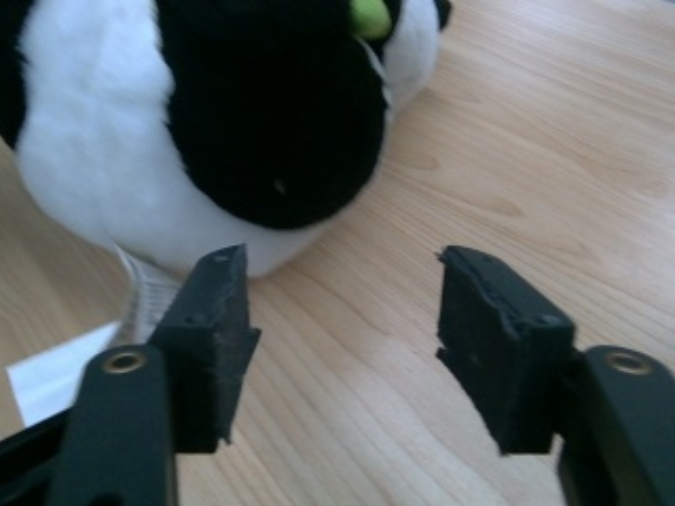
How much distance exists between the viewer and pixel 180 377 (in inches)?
2.75

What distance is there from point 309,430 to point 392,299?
0.216 ft

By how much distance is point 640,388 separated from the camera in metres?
0.064

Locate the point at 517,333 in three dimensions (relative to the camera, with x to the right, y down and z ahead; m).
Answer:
(0.028, 0.013, 0.074)

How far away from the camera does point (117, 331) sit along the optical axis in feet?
0.644

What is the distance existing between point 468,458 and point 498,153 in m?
0.163

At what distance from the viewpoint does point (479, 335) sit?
0.085 metres

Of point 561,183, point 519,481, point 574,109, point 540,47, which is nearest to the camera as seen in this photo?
point 519,481

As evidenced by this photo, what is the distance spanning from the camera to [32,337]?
0.195m

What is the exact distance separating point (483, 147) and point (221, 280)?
216 mm

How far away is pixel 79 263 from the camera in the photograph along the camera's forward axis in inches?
8.63

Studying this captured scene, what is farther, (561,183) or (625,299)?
(561,183)

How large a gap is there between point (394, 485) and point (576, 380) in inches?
4.23

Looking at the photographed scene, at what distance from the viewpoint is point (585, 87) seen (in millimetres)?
290

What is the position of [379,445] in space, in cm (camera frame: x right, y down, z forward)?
(1.5, 6.9, 16.7)

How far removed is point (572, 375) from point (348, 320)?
0.129m

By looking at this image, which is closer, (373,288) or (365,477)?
(365,477)

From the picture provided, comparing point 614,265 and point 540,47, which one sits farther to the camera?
point 540,47

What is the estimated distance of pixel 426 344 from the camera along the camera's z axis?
190 millimetres

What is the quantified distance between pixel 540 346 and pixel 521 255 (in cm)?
15.4

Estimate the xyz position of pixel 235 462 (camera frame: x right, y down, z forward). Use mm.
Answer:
(-37, 76, 163)

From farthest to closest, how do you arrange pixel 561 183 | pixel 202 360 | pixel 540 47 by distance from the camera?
pixel 540 47 → pixel 561 183 → pixel 202 360

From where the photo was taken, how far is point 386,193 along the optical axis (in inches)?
9.51
